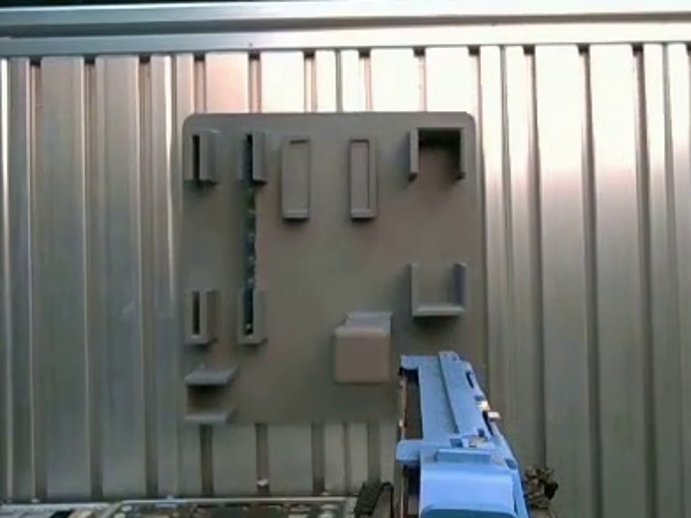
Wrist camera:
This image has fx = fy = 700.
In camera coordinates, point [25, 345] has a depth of 52.4 cm.
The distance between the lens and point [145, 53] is 51.1 cm.
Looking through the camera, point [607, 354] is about 49.1 cm away.
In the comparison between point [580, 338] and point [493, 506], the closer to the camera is point [493, 506].
